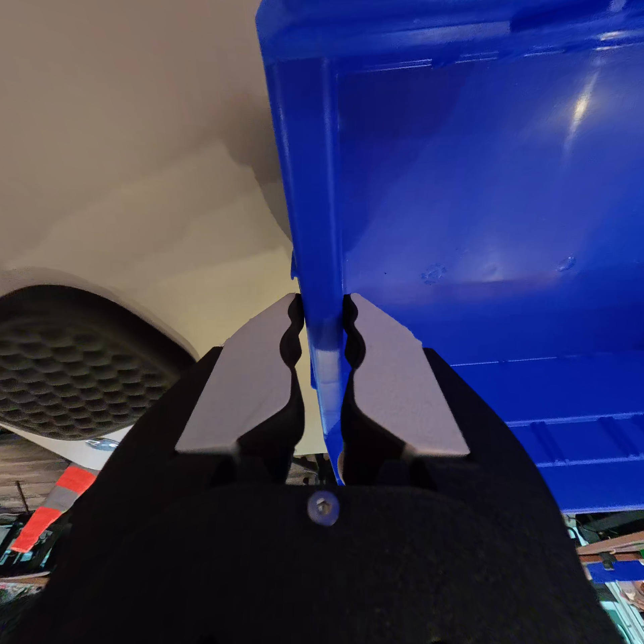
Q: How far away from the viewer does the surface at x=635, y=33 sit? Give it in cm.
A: 7.9 cm
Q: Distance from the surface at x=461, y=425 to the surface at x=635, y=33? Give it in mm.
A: 125 mm
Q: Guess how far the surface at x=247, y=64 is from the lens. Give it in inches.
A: 3.8 in
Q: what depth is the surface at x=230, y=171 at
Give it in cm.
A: 12.0 cm
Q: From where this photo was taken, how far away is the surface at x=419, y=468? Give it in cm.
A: 6.1 cm
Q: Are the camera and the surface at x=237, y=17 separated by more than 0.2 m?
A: no
